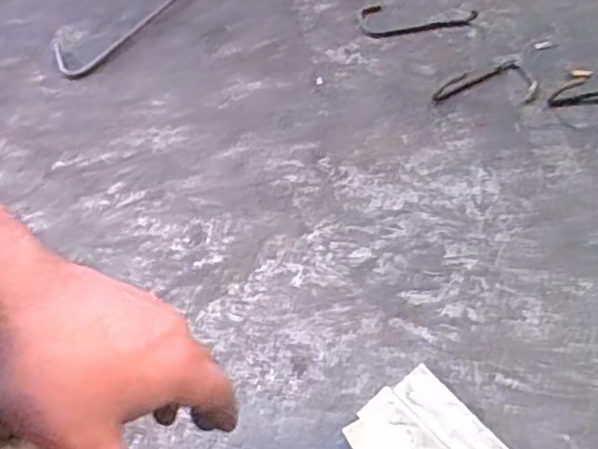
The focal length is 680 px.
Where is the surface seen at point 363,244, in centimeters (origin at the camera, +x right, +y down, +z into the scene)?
(8.3, 2.5, 87.0)

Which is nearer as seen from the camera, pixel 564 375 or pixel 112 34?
pixel 564 375

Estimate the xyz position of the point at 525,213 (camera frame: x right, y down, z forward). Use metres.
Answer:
(0.299, -0.014, 0.904)

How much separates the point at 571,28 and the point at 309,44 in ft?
1.340

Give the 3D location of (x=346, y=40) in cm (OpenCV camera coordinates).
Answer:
(7.0, -27.2, 101.1)

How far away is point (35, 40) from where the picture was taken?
995 millimetres

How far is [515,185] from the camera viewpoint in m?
0.923

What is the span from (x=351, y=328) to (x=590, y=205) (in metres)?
0.378

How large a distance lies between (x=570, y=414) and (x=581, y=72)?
0.511m

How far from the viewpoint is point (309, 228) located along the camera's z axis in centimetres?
87.0

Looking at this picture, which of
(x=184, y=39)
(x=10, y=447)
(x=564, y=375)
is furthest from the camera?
(x=184, y=39)

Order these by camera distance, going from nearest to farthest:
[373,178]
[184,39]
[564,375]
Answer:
[564,375] < [373,178] < [184,39]

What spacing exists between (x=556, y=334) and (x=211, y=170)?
480 millimetres

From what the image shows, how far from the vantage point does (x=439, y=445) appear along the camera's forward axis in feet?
2.429

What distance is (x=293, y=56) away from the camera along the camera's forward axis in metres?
0.998

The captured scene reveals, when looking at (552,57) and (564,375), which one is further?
(552,57)

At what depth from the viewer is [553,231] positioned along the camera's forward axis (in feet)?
2.930

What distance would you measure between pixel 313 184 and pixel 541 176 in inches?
12.34

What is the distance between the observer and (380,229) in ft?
2.898

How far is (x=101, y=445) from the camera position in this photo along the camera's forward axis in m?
0.313

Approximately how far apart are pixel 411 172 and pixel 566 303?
25.8 cm

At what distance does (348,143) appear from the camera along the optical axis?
3.068 ft
